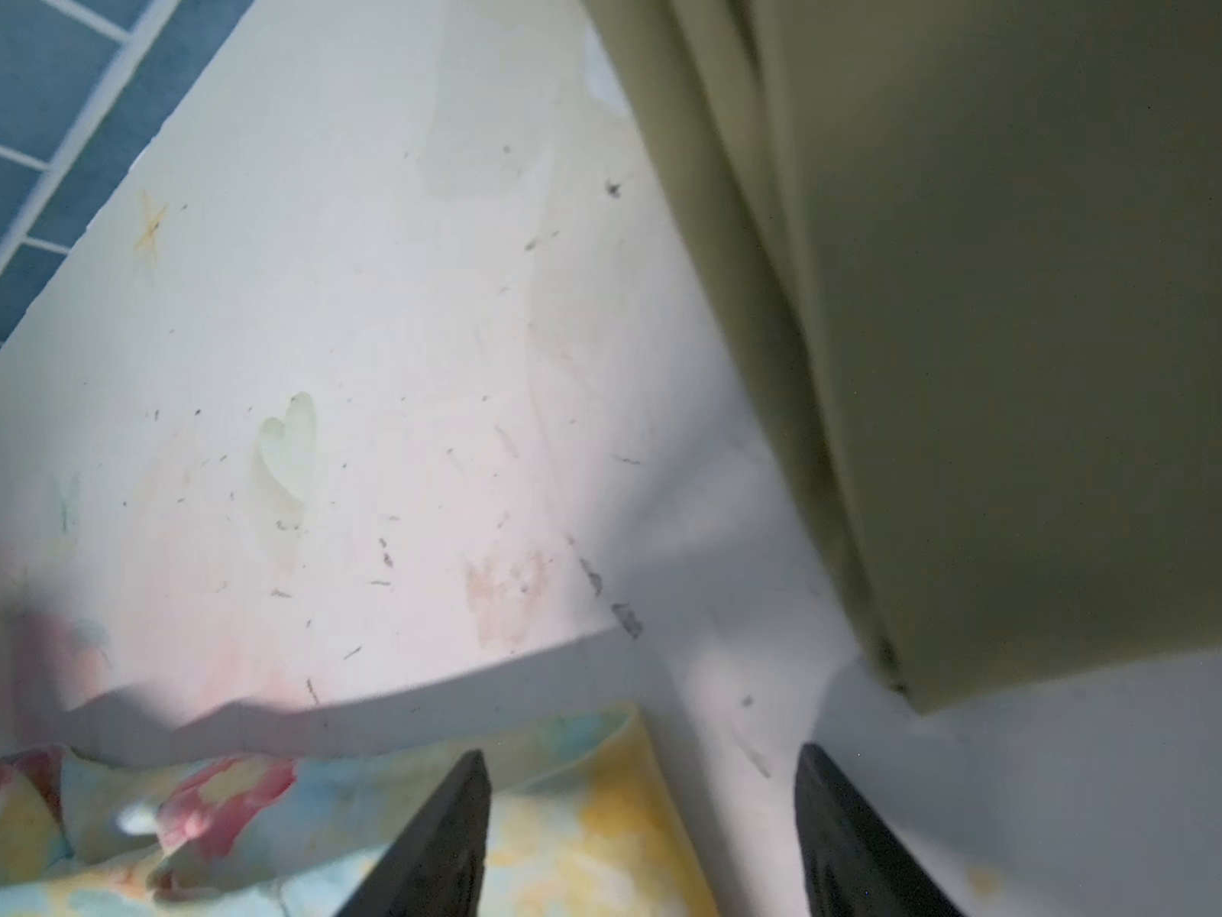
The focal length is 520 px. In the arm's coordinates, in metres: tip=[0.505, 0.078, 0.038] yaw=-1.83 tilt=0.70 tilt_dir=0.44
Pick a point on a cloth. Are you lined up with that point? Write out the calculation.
Cloth: at (242, 832)
Where the gripper would land if it went straight down: (674, 730)
Gap right in the picture: about -0.127 m
Gap up in the picture: about -0.042 m
Picture right, in the arm's axes = (cos(yaw), sin(yaw)) = (cos(-1.83), sin(-1.83)) = (-0.256, -0.967)
Picture up, in the arm's axes = (-sin(yaw), cos(yaw)) = (0.967, -0.256)
Move = gap right * picture right + gap up * picture up = -0.127 * (-0.256, -0.967) + (-0.042) * (0.967, -0.256) = (-0.008, 0.134) m
New position = tip + move = (0.505, 0.078) + (-0.008, 0.134) = (0.497, 0.212) m
Length of the move = sqrt((-0.008)^2 + 0.134^2) = 0.134 m
Lined up (within 0.02 m)? 0.134 >= 0.02, so no
